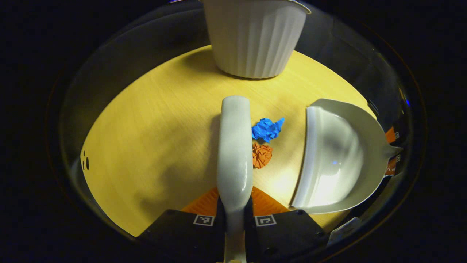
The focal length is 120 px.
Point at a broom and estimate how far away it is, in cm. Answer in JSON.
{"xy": [234, 146], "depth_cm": 11.5}
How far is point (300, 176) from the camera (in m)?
0.150
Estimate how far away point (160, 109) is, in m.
0.204
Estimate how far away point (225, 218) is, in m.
0.085
